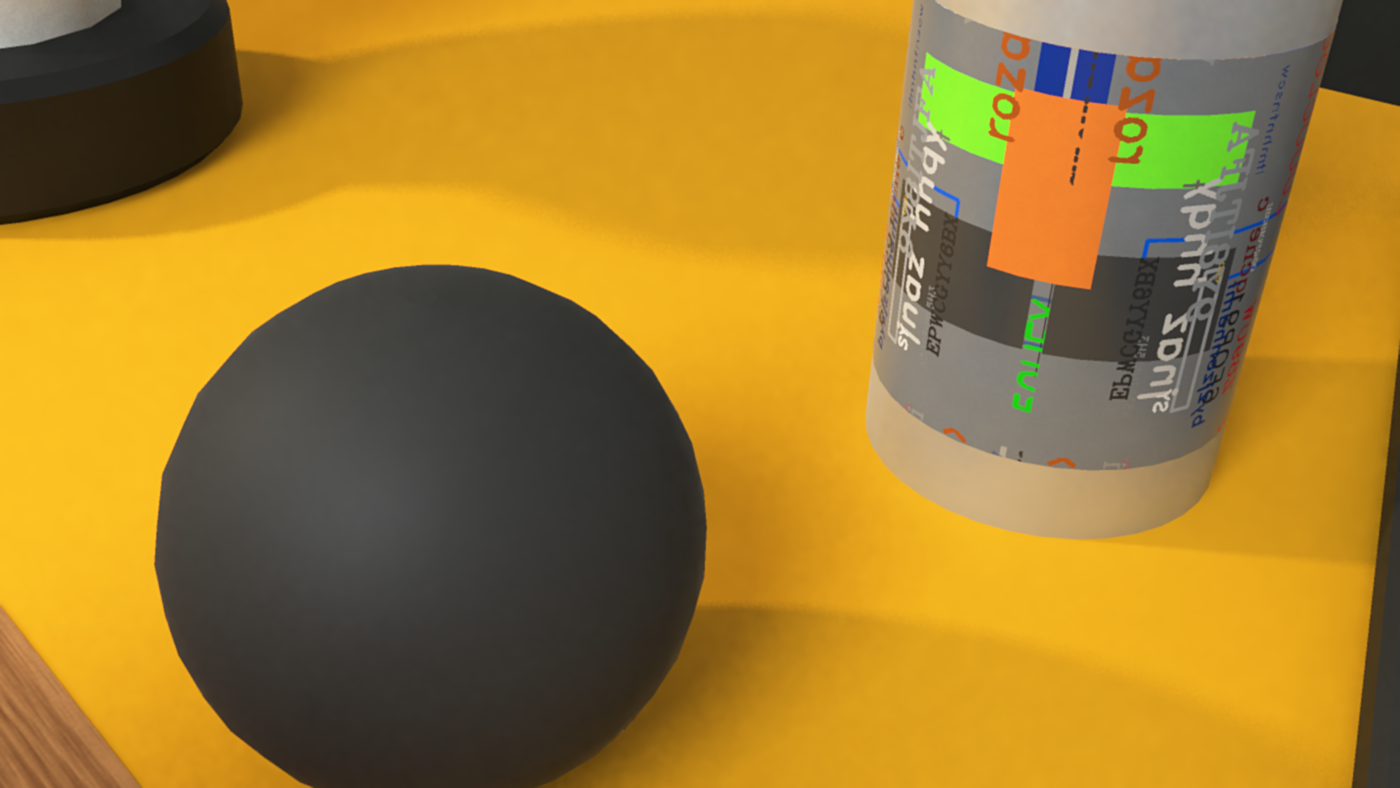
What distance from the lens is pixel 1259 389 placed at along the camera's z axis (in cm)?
30.2

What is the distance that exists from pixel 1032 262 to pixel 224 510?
131 millimetres

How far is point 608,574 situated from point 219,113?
25.9 cm

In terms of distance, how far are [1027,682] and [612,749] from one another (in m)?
0.066

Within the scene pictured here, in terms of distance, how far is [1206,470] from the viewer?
0.263 meters

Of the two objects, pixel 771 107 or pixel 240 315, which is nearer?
pixel 240 315

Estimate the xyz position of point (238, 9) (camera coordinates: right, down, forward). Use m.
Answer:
(-0.156, -0.130, 0.487)

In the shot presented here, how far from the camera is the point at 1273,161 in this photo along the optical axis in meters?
0.225

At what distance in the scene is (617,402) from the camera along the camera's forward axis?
17.4cm

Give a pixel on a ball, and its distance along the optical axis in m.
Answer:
[430, 534], 0.158 m

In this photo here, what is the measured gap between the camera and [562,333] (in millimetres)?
177

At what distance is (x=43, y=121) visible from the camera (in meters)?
0.334

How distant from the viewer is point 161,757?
8.08 inches

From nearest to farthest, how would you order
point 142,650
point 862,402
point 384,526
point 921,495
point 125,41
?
point 384,526
point 142,650
point 921,495
point 862,402
point 125,41

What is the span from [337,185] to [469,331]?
8.53 inches

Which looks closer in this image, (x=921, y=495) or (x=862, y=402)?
(x=921, y=495)

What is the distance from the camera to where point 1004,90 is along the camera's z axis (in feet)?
0.724

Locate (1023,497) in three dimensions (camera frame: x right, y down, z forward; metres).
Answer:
(0.057, 0.018, 0.253)
